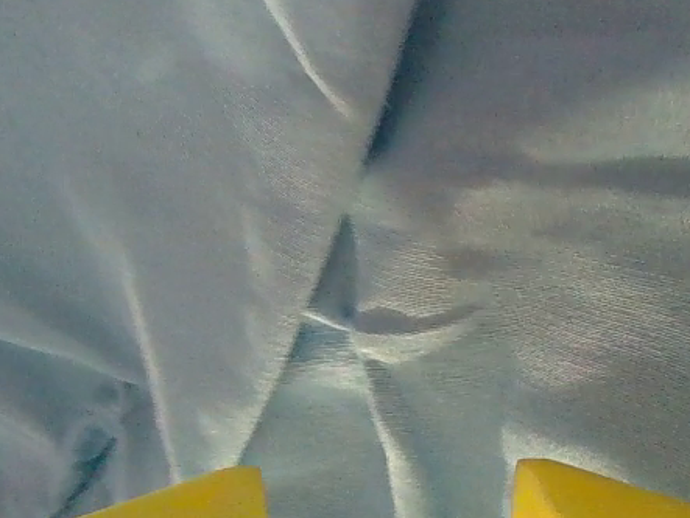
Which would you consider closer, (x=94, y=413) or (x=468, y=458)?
(x=468, y=458)

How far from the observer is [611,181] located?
103mm

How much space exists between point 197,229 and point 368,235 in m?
0.06

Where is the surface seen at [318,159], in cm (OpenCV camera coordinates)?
(-0.6, -2.2, 13.7)

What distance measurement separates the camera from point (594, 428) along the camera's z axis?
11.6 centimetres

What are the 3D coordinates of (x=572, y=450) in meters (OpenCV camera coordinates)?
(0.046, 0.039, 0.120)

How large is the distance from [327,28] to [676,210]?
7.7 centimetres

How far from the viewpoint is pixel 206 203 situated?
0.16m

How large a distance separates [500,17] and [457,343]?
0.214 feet

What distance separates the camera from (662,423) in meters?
0.11

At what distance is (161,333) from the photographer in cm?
18.6

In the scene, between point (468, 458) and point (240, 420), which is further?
point (240, 420)

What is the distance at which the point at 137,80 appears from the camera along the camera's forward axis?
0.16m

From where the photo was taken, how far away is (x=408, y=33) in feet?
0.38

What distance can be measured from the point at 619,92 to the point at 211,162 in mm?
99

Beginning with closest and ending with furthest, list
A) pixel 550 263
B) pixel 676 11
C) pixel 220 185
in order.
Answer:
pixel 676 11 < pixel 550 263 < pixel 220 185

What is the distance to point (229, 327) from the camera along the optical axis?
16.8 centimetres

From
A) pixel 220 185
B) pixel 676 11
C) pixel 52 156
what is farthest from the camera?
pixel 52 156

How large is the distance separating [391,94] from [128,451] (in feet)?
0.53

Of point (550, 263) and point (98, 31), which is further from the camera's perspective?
point (98, 31)

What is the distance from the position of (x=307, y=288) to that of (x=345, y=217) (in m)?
0.02

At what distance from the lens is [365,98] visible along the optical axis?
0.415ft

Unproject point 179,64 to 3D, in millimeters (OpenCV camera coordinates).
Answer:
(-41, -49, 154)
